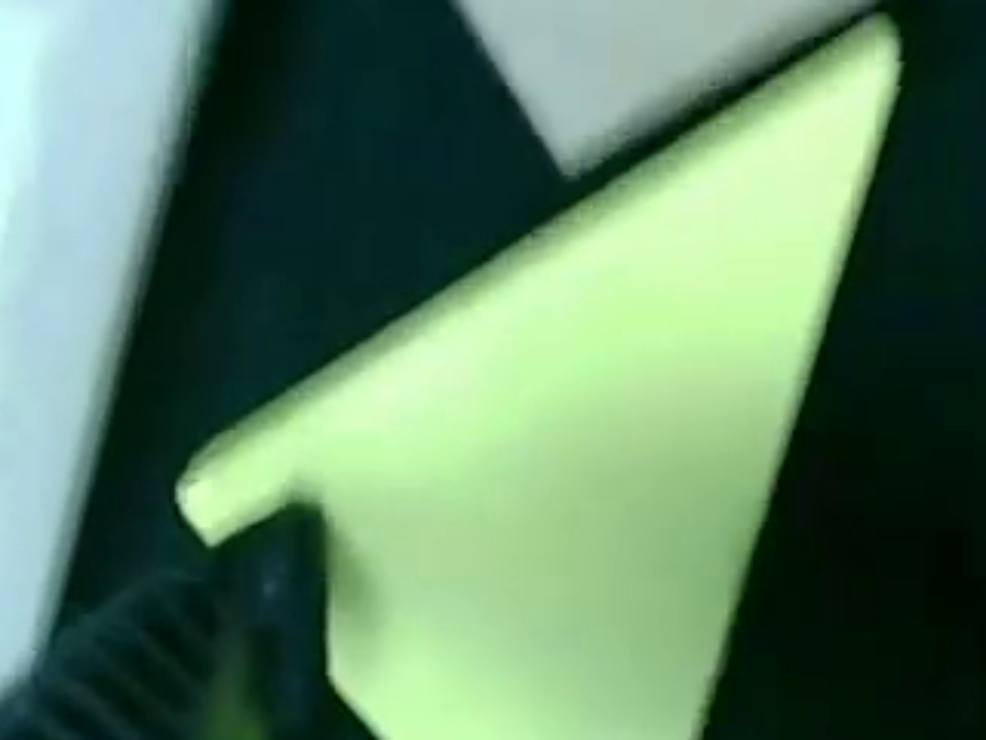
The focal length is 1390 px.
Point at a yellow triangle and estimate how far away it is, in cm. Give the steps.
Location: (539, 465)
Opposite edges: (309, 381), (759, 515)
Apparent size = √((759 − 309)² + (515 − 381)²) = 470 px
Physical size ≈ 4.0 cm
Distance = focal length × physical size ÷ apparent size = 1390 × 4.0 ÷ 470 = 11.8 cm
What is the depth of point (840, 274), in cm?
11.3
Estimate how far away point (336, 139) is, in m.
0.108
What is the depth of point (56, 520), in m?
0.122
